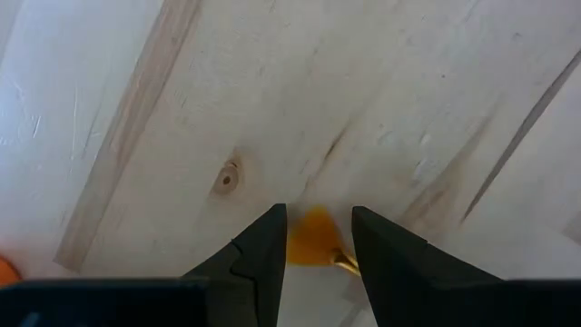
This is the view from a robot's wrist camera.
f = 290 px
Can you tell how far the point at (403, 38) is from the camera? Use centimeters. 9.8 cm
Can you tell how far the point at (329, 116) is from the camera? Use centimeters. 10.3 cm
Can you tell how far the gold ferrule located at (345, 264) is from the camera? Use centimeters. 11.3 cm
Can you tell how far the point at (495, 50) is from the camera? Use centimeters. 9.7 cm
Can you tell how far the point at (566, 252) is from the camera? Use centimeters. 10.8 cm
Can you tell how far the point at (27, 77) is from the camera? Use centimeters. 10.6 cm
